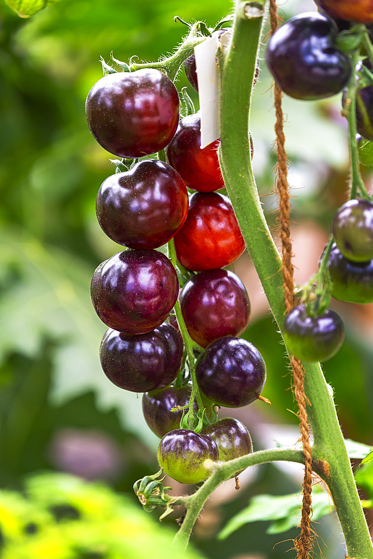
> How far does the white plastic plant tag @ (209,88) sit from the green unripe tomato @ (186,455)?
(A) 0.066 meters (B) 0.138 meters
(B) 0.138 meters
> What distance separates the cluster of tomatoes on vine @ (156,279) from the spot at pixel (142,344)?
(A) 0.031 meters (B) 0.048 meters
(A) 0.031 meters
> Measure the dark purple tomato @ (133,112) to the red cherry tomato @ (194,157), straight line.
(A) 0.042 meters (B) 0.069 meters
(A) 0.042 meters
> Depth to the cluster of tomatoes on vine @ (156,279), please.
(A) 0.329 meters (B) 0.071 meters (C) 0.033 meters (D) 0.152 meters
(A) 0.329 meters
> Between the spot at pixel (169,415) and the tomato stalk @ (187,346), how far is it?
(A) 0.029 meters (B) 0.047 meters
(A) 0.029 meters
> Range to the dark purple tomato @ (133,112)?
(A) 0.168 meters (B) 0.316 meters
(B) 0.316 meters
> Estimate the distance between the camera and the white plastic plant tag @ (209,88).
(A) 0.326 meters (B) 0.519 meters
(A) 0.326 meters
